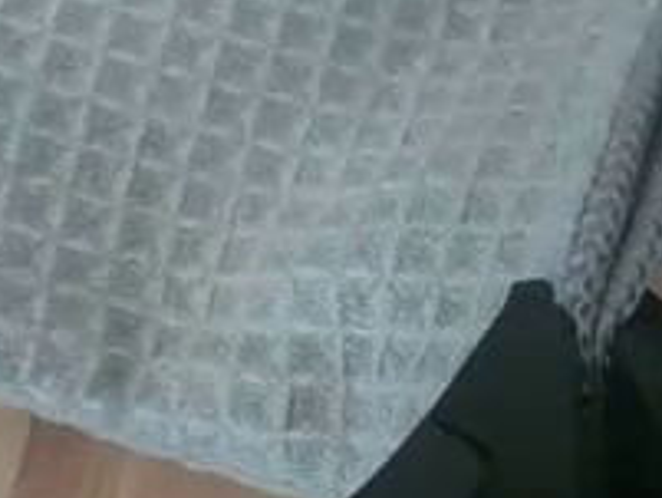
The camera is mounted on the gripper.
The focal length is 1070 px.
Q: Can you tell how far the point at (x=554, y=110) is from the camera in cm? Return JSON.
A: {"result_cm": 13.8}
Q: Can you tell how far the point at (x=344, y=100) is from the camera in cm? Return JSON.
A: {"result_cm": 15.8}
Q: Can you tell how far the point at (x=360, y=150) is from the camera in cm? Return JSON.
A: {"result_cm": 15.5}
